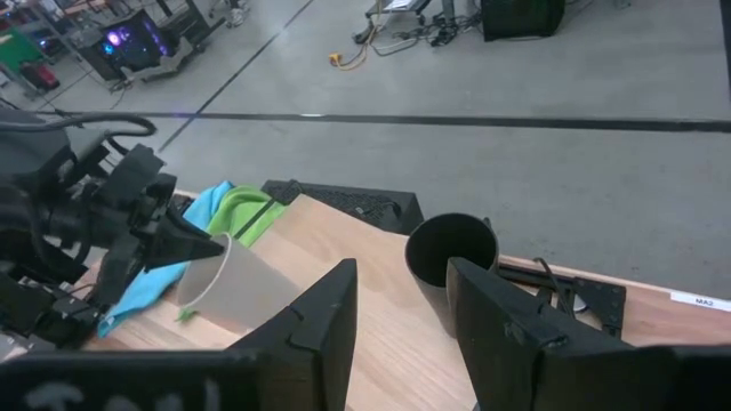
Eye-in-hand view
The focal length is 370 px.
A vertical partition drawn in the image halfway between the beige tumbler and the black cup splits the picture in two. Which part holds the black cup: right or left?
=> right
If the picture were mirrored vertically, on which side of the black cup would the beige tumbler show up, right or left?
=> left
